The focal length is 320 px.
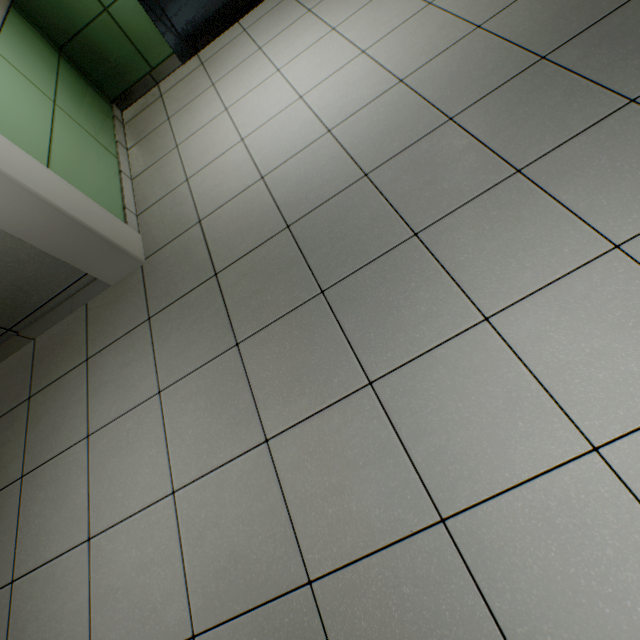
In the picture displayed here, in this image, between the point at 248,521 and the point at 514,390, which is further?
the point at 248,521

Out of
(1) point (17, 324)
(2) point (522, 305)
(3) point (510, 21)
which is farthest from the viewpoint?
(1) point (17, 324)

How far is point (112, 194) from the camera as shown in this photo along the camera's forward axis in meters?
2.32

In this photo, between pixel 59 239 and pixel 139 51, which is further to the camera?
pixel 139 51

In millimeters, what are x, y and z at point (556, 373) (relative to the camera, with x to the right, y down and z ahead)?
(780, 176, 1056)

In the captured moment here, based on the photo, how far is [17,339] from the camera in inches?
88.8

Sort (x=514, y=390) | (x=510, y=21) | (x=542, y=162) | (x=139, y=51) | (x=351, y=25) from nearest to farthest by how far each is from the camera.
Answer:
(x=514, y=390) → (x=542, y=162) → (x=510, y=21) → (x=351, y=25) → (x=139, y=51)

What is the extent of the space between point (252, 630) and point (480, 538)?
83 cm

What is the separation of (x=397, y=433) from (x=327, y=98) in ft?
6.92

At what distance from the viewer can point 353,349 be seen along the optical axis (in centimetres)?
136

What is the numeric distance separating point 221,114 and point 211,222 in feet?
3.70

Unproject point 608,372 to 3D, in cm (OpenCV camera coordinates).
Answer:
(91, 17, 101)

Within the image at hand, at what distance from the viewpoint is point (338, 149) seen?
6.15ft

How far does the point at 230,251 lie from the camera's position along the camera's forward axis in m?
1.89

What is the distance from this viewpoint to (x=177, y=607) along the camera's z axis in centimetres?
122

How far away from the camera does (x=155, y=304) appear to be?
196cm

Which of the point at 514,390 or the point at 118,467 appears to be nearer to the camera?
the point at 514,390

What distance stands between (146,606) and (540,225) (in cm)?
217

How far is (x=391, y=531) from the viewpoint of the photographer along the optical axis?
106 centimetres

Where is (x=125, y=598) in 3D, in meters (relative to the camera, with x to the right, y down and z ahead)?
(-0.80, 1.14, 1.31)

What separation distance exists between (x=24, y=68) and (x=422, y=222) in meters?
2.88

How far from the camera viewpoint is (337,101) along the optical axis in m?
2.05

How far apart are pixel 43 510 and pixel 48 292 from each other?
1.29m
